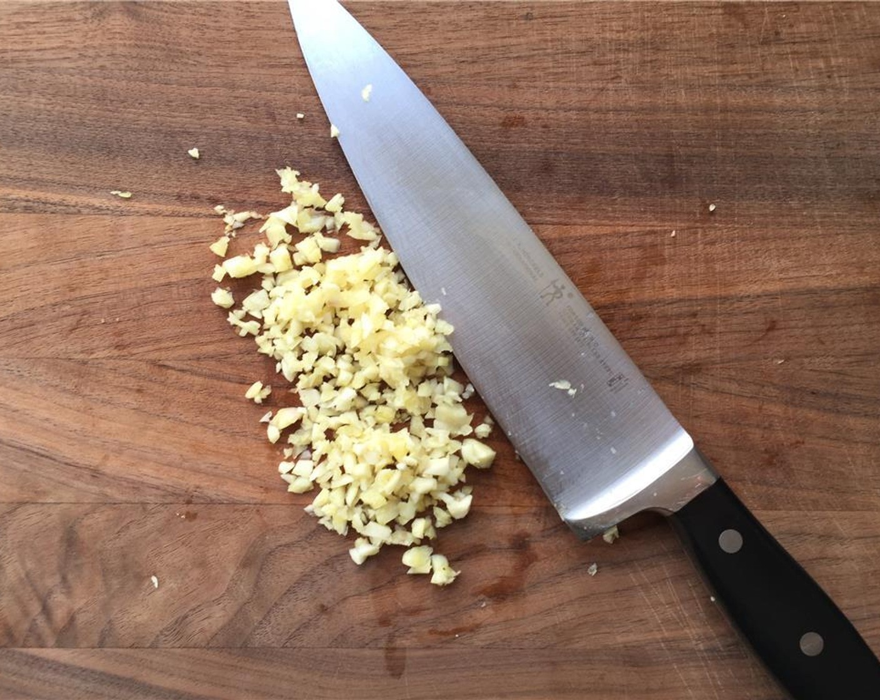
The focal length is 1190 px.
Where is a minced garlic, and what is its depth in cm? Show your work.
Pixel: (356, 379)
Opposite edges: (279, 172), (441, 584)
Span in pixels = √((441 − 279)² + (584 − 172)²) = 443 px
True span ≈ 14.3 cm
Distance from the camera = focal length × true span ÷ span in pixels = 1190 × 14.3 ÷ 443 = 38.4 cm
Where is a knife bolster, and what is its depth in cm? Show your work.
Pixel: (653, 495)
Opposite edges: (575, 534), (711, 467)
Span in pixels = √((711 − 575)² + (534 − 467)²) = 152 px
True span ≈ 4.7 cm
Distance from the camera = focal length × true span ÷ span in pixels = 1190 × 4.7 ÷ 152 = 36.8 cm
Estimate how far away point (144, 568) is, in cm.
38.3
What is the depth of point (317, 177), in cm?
39.6
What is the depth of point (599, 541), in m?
0.38
